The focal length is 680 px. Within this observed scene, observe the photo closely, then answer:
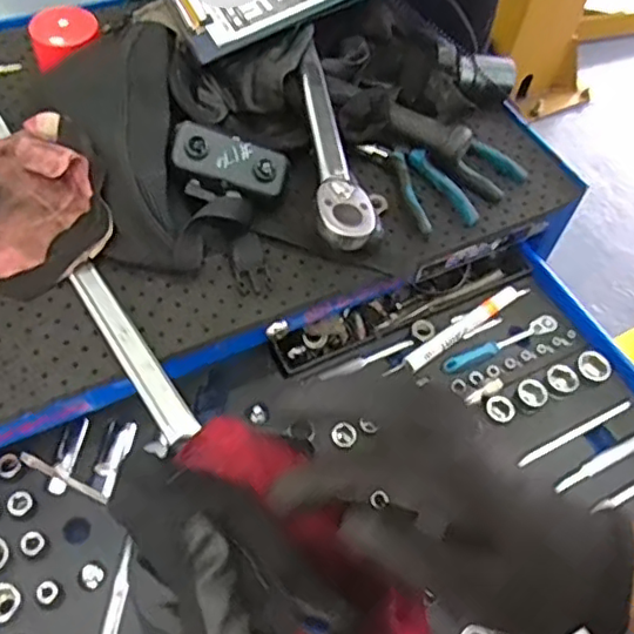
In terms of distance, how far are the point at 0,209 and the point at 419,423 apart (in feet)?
1.417

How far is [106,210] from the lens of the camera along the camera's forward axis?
0.553 m

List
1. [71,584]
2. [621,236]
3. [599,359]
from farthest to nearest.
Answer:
[621,236] → [599,359] → [71,584]

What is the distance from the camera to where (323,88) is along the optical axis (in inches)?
24.70

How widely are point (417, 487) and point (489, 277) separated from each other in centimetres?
42.9

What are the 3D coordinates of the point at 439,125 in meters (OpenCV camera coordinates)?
(0.113, -0.177, 0.622)

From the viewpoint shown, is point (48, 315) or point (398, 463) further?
point (48, 315)

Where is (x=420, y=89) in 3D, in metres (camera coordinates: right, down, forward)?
(0.099, -0.216, 0.642)

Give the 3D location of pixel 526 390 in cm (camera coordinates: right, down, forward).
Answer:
(18.7, 6.6, 60.5)

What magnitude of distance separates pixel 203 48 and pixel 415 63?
0.204 metres

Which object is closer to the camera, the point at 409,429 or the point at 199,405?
the point at 409,429

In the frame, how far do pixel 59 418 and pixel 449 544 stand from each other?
13.49 inches

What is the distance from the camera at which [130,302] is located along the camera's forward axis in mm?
543

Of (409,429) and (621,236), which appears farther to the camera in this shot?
(621,236)

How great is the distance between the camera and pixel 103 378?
50.8 cm

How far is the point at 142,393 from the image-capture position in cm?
49.2

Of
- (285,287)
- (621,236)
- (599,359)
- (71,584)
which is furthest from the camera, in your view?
(621,236)

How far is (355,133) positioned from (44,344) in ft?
1.083

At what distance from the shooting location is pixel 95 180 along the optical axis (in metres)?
0.550

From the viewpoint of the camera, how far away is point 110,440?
0.559 m

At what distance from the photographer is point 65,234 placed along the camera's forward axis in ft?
1.819

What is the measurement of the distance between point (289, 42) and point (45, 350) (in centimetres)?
37.4

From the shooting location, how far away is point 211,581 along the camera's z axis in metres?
0.306
